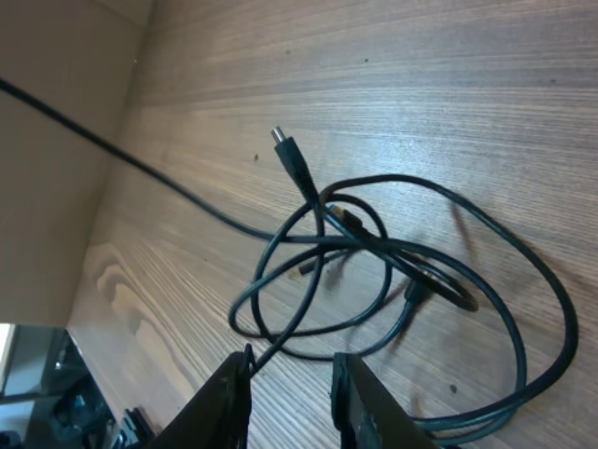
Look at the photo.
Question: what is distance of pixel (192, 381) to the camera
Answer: 20.2 in.

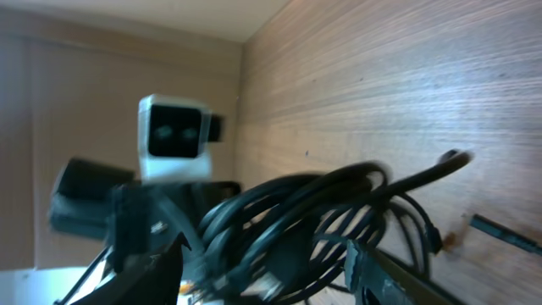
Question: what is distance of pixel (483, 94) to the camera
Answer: 9.2 in.

